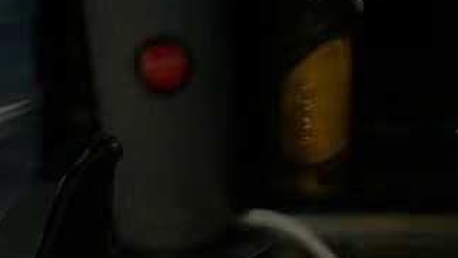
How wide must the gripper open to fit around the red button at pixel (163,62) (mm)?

About 36 mm.

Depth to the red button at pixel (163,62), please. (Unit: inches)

About 17.7 in.

